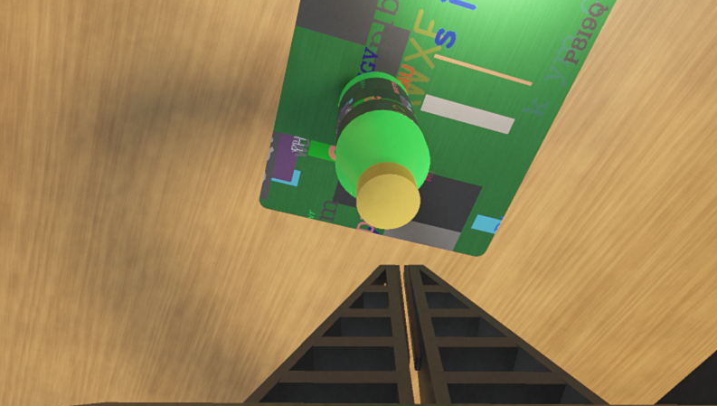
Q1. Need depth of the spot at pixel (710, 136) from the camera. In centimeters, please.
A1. 35.4 centimeters

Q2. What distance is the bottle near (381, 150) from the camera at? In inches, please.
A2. 9.0 inches

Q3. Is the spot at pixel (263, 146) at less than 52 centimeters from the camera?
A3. yep

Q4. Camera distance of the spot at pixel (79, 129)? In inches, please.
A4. 13.4 inches

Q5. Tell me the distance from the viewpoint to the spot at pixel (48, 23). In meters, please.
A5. 0.304 meters

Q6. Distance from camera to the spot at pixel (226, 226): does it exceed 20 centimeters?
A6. yep

